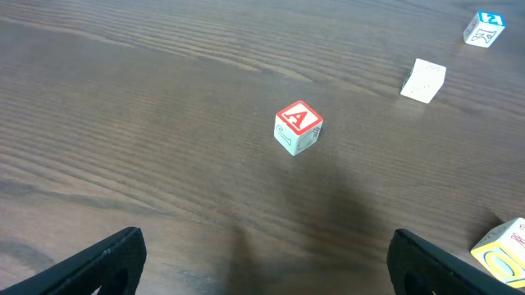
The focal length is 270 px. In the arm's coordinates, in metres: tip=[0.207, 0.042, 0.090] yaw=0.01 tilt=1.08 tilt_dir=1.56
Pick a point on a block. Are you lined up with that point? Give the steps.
Block: pixel (299, 127)
Where the gripper would land if it went straight down: (256, 287)
Gap right in the picture ≈ 0.031 m
Gap up in the picture ≈ 0.114 m
Picture right, in the arm's axes = (cos(yaw), sin(yaw)) = (cos(0.01), sin(0.01)) = (1.000, 0.010)
Picture up, in the arm's axes = (-sin(yaw), cos(yaw)) = (-0.010, 1.000)
Move = gap right × picture right + gap up × picture up = 0.031 × (1.000, 0.010) + 0.114 × (-0.010, 1.000) = (0.030, 0.114) m
New position = tip + move = (0.207, 0.042) + (0.030, 0.114) = (0.237, 0.156) m
Length of the move = √(0.030² + 0.114²) = 0.118 m
Lined up (within 0.02 m)? 0.118 ≥ 0.02, so no
